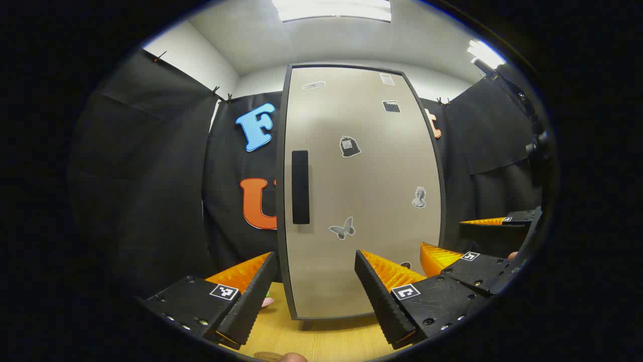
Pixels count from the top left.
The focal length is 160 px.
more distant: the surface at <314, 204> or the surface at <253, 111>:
surface at <253, 111>
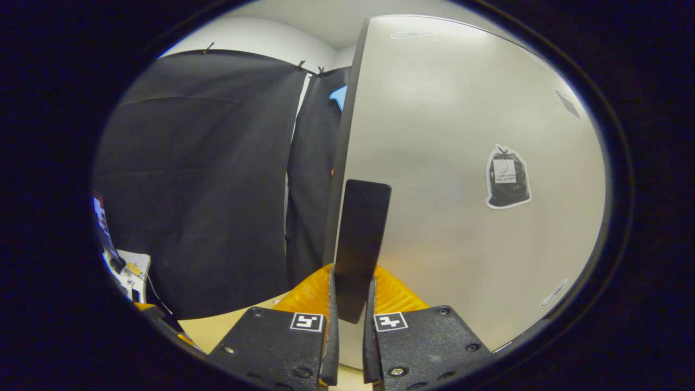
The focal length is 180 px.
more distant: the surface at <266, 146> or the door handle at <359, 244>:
surface at <266, 146>
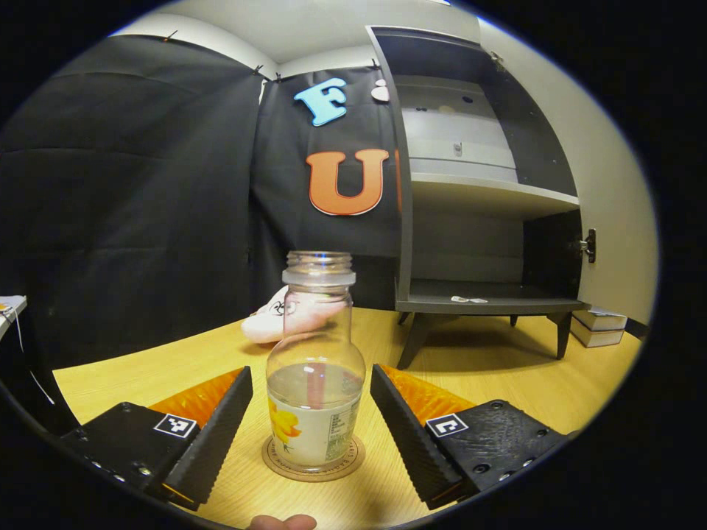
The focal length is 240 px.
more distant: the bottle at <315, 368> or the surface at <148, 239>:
surface at <148, 239>
